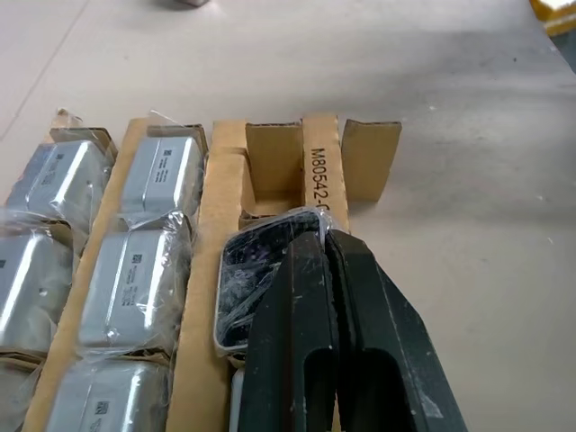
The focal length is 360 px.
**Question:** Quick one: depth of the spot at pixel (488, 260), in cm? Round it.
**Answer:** 17 cm, roughly.

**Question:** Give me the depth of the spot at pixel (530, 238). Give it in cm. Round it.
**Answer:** That's 17 cm.

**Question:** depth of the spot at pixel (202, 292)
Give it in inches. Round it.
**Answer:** Close to 5 in.

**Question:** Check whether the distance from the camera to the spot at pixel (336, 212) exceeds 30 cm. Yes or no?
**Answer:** no

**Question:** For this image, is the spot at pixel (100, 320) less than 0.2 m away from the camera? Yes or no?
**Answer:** yes

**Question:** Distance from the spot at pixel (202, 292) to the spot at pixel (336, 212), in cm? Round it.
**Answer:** Around 6 cm, point to point.

